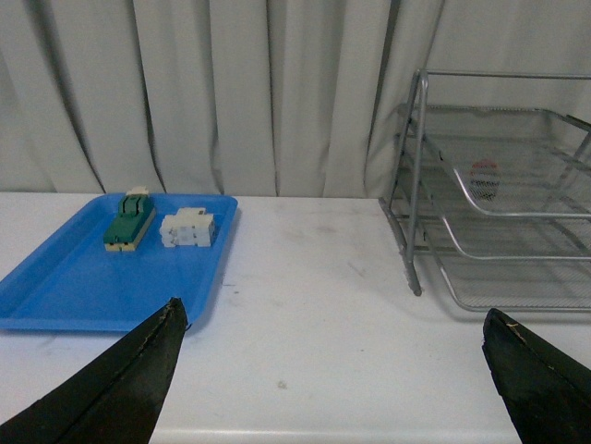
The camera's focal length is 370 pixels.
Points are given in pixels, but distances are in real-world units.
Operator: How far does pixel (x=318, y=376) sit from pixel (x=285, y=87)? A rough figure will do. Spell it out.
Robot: forty-five centimetres
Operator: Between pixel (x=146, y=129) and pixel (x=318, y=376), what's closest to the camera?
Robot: pixel (x=318, y=376)
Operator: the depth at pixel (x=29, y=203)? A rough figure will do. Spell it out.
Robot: seventy-two centimetres
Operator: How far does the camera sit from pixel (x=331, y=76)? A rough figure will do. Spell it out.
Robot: sixty-one centimetres
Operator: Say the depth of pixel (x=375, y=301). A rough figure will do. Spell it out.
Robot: forty-nine centimetres
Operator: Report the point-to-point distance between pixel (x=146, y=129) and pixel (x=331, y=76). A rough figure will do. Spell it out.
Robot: thirty-four centimetres
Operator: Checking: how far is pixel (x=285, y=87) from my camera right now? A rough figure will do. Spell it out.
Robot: sixty-one centimetres
